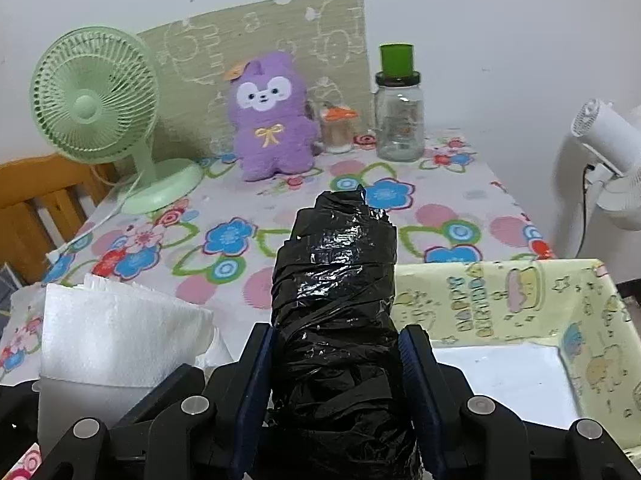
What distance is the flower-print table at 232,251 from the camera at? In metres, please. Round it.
0.45 m
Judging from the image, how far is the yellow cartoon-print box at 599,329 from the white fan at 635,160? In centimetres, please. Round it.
56 cm
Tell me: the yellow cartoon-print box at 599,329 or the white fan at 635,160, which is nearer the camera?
The yellow cartoon-print box
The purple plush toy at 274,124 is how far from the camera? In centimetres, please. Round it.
55 cm
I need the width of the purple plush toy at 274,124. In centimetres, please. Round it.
12 cm
